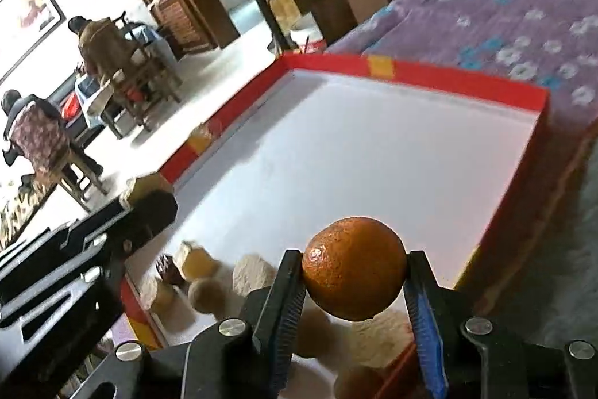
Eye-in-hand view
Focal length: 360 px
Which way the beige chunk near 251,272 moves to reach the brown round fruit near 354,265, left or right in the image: right.
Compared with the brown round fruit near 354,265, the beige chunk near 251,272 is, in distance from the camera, farther.
